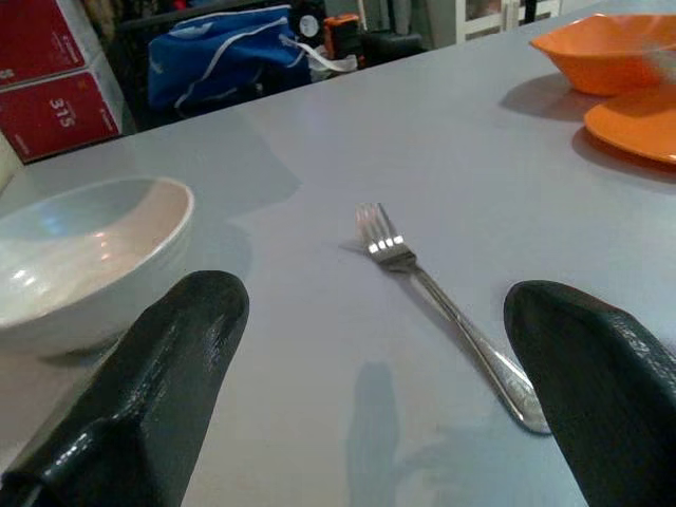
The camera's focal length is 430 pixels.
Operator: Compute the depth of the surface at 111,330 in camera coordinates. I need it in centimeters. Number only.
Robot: 23.1
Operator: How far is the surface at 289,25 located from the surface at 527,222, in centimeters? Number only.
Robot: 69.1
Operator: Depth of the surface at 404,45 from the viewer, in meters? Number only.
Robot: 0.855
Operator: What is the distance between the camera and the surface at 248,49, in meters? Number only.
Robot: 0.764
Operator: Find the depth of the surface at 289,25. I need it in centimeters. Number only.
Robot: 80.7
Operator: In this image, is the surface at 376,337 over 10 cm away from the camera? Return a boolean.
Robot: True
